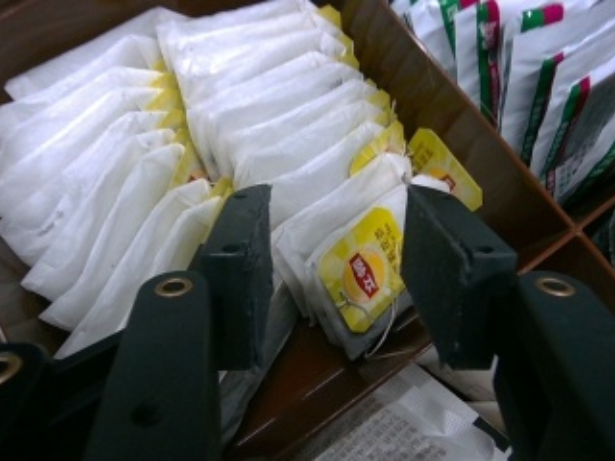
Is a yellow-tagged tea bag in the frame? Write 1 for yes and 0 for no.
1
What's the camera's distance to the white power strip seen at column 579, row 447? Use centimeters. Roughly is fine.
not in view
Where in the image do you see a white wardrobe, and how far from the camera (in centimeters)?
not visible
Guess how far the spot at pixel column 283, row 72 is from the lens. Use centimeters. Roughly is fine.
13 centimetres
